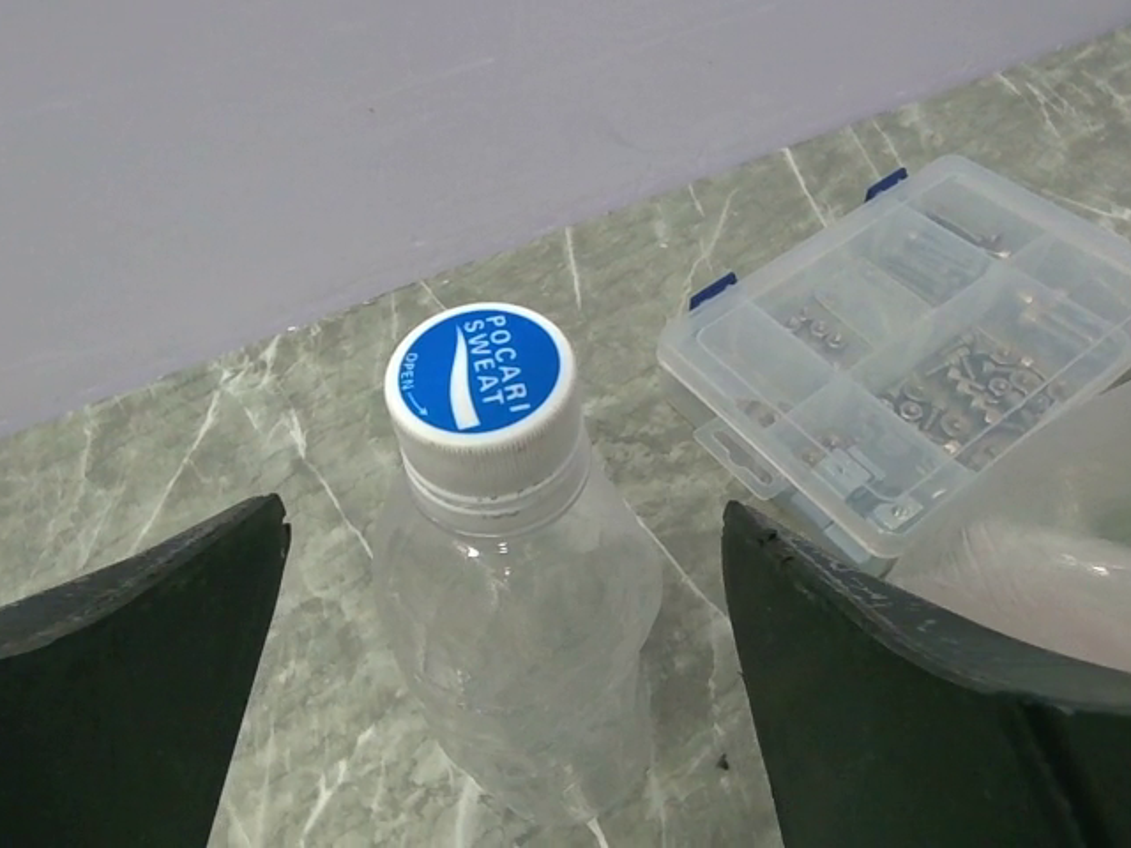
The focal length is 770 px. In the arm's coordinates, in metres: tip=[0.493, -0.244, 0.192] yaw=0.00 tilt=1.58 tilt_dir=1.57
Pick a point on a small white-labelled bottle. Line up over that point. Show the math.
Small white-labelled bottle: pixel (516, 555)
Spot straight below the gripper: (502, 518)
Gap right in the image ~ 0.005 m
Gap up in the image ~ -0.014 m
Image right, in the arm's axes = (cos(yaw), sin(yaw)) = (cos(0.00), sin(0.00)) = (1.000, 0.000)
Image up, in the arm's axes = (-sin(yaw), cos(yaw)) = (0.000, 1.000)
Move = gap right * image right + gap up * image up = 0.005 * (1.000, 0.000) + (-0.014) * (0.000, 1.000) = (0.005, -0.014) m
New position = tip + move = (0.493, -0.244) + (0.005, -0.014) = (0.498, -0.258) m
Length of the move = sqrt(0.005**2 + (-0.014)**2) = 0.015 m
Lined up before moving (within 0.02 m)? 0.015 < 0.02, so yes
